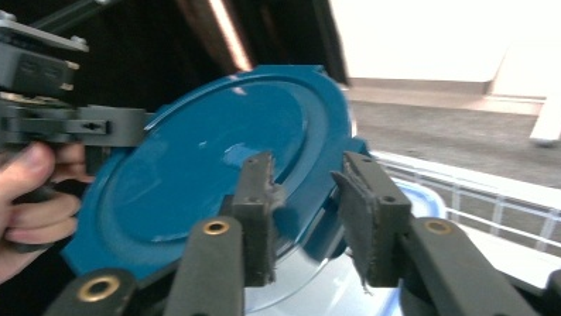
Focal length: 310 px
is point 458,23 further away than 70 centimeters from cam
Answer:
Yep.
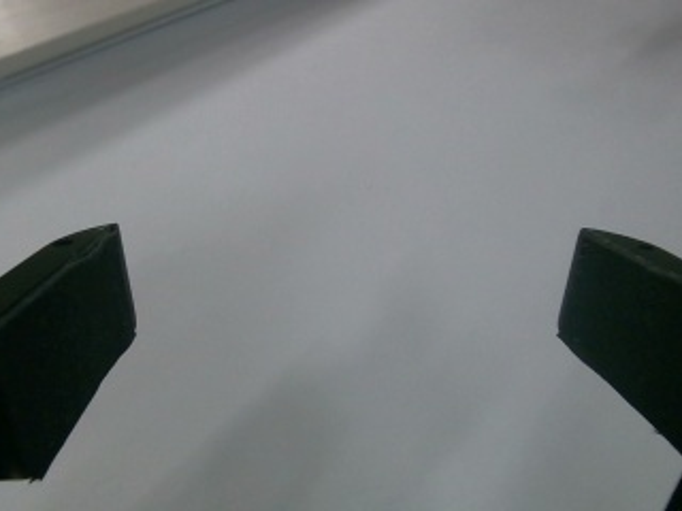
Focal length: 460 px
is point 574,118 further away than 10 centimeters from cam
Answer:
Yep.
